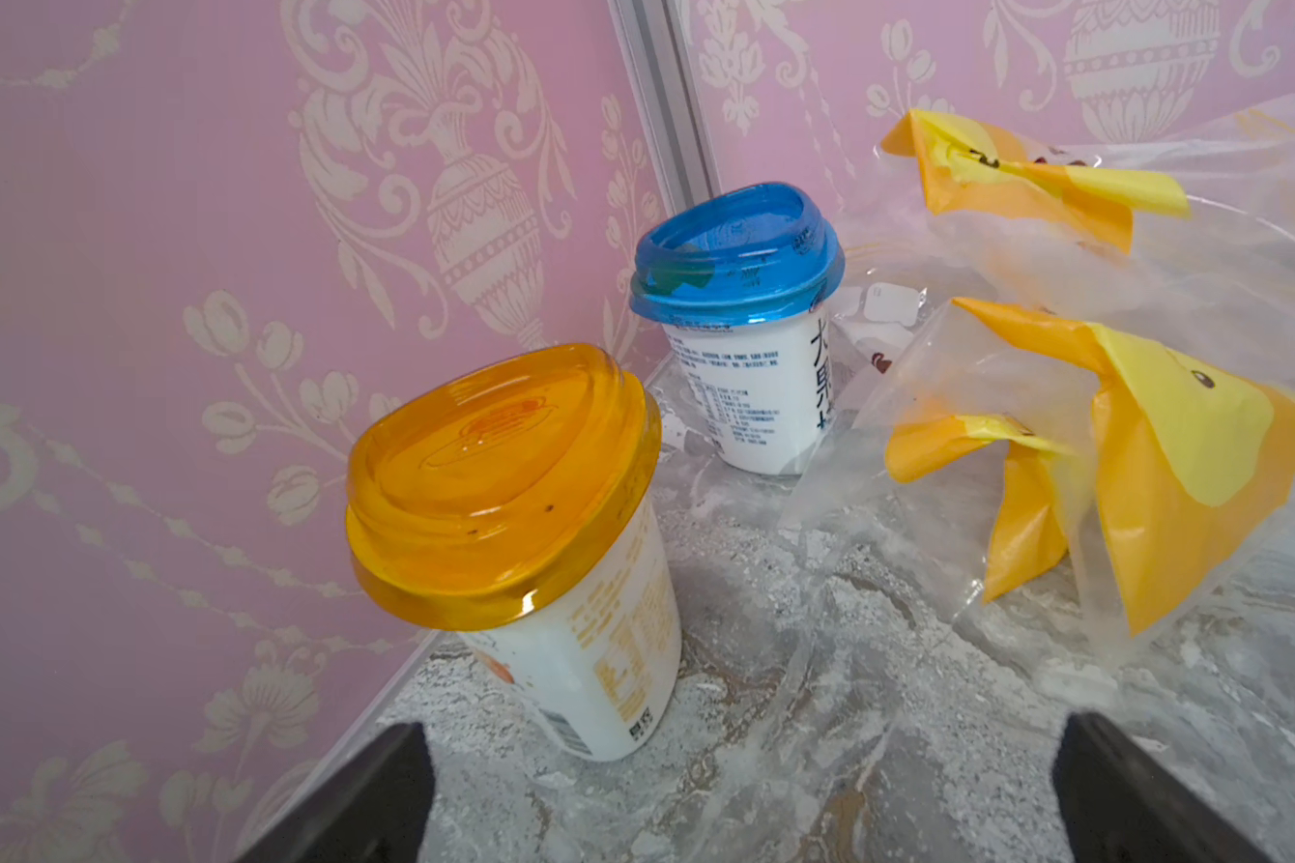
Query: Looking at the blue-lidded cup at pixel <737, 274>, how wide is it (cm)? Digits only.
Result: 8.1
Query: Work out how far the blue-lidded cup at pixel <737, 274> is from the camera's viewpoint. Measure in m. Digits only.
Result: 0.263
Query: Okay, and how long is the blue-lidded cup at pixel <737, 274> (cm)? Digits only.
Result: 11.4
